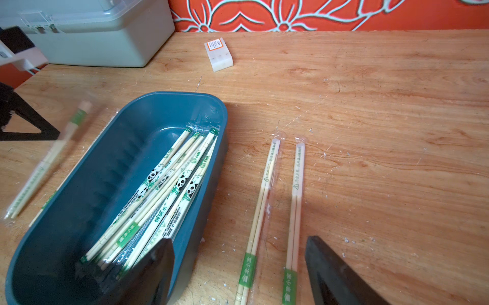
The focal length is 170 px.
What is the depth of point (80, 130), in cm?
33.9
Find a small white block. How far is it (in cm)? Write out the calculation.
Pixel: (216, 48)
Edge pixels: (209, 58), (228, 50)
Size in pixels = sqrt((228 - 209)^2 + (58 - 50)^2) = 21 px
Physical size ≈ 4.7 cm
Depth = focal length * physical size / size in pixels = 170 * 4.7 / 21 = 38.0 cm
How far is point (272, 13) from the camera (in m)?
0.438
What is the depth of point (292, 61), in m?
0.367
